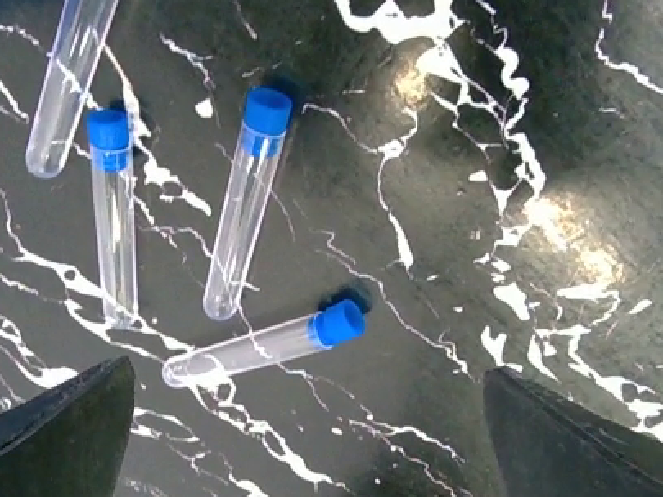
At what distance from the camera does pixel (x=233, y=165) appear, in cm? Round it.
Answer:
~20 centimetres
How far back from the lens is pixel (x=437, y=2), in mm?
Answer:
~163 millimetres
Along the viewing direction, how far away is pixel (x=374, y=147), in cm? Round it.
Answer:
~19 centimetres
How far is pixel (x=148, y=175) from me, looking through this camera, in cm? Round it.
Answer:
~21 centimetres
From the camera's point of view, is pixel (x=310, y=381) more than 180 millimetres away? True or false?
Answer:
True
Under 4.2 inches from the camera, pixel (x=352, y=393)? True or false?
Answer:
False
